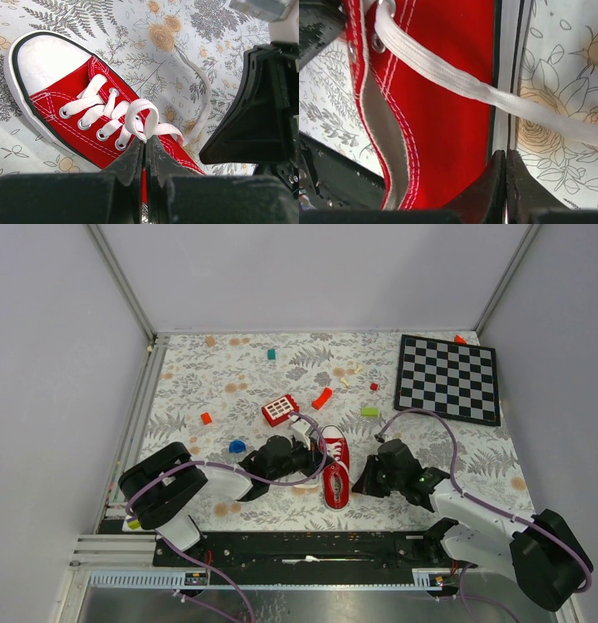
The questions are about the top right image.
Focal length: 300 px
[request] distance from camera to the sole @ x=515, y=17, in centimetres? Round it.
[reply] 14 cm.
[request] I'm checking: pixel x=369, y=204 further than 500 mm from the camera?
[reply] No.
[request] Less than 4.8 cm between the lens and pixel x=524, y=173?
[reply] No.
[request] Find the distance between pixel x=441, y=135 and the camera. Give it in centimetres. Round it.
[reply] 16 cm.
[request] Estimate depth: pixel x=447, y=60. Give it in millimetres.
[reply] 142 mm.
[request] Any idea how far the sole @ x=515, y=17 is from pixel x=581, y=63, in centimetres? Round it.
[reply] 4 cm.
